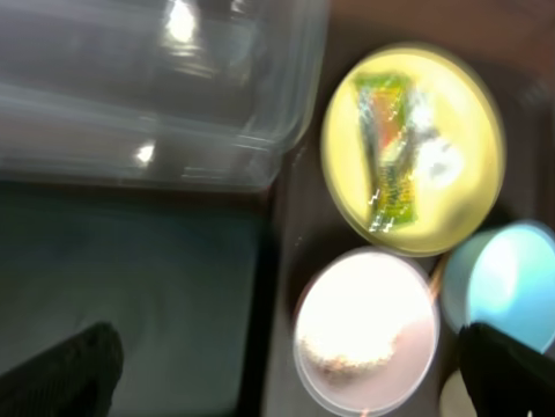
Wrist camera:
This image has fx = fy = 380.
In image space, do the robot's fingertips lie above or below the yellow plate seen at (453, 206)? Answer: below
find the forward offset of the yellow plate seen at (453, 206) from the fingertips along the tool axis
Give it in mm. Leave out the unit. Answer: 260
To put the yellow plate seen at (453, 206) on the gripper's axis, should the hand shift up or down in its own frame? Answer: down
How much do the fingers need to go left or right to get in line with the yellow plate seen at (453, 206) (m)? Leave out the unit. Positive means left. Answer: -0.162
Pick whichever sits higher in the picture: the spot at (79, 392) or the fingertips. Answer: the fingertips
